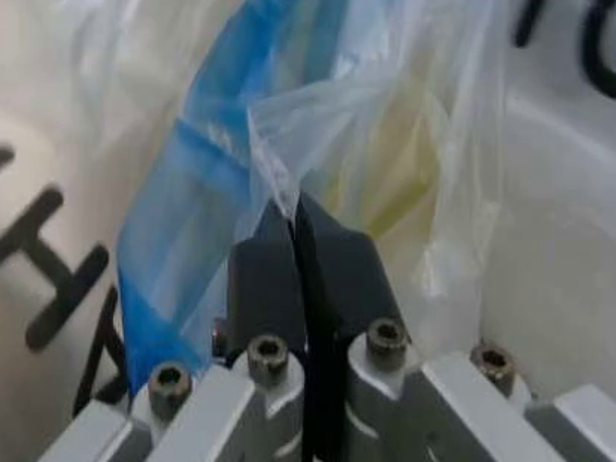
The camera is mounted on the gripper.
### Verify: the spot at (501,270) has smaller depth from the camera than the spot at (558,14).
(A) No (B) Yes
A

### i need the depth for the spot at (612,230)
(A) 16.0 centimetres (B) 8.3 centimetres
A

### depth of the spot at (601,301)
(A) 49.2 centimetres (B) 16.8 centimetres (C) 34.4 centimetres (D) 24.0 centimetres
B

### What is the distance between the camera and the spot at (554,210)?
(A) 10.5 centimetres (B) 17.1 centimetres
B

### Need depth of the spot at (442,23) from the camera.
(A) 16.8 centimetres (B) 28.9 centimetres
A

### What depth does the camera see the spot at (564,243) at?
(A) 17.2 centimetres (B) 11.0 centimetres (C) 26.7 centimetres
A

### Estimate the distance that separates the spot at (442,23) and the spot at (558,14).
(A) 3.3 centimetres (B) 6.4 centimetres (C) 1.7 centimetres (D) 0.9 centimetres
A

